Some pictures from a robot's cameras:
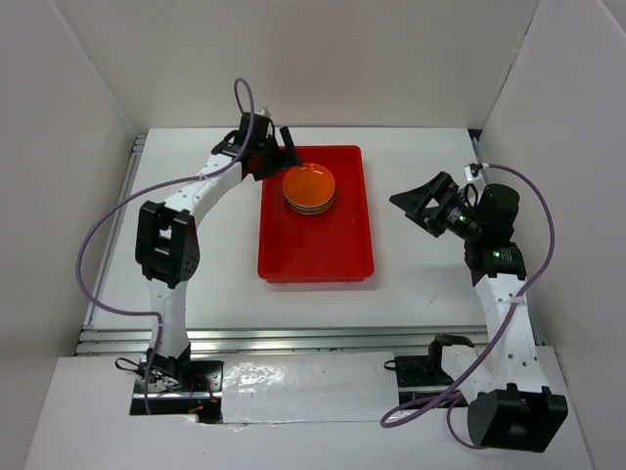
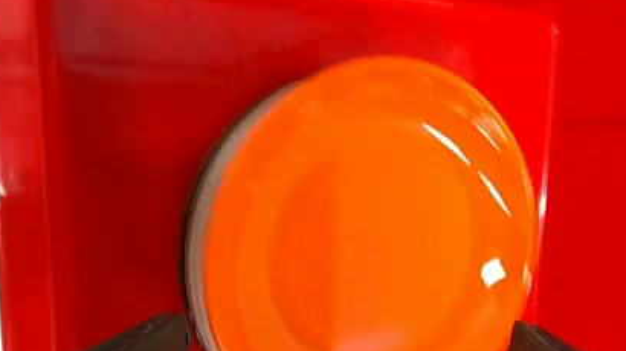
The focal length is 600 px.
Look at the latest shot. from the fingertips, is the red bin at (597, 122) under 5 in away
no
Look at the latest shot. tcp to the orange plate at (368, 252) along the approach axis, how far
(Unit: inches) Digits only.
3.1
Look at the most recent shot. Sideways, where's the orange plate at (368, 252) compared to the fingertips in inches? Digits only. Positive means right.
0.2
